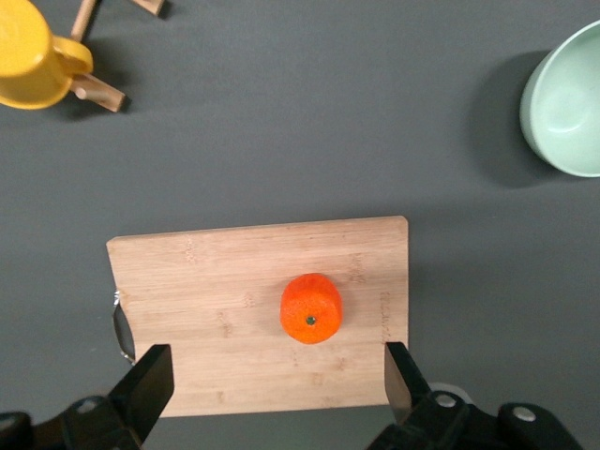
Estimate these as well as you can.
Query: Would nudging the camera leftward bring the bamboo cutting board at (201, 291) closer to the middle of the view?
Result: yes
Query: The bamboo cutting board at (201, 291) lands on which side, right or left, if the image is flipped side-to-side?
Result: right
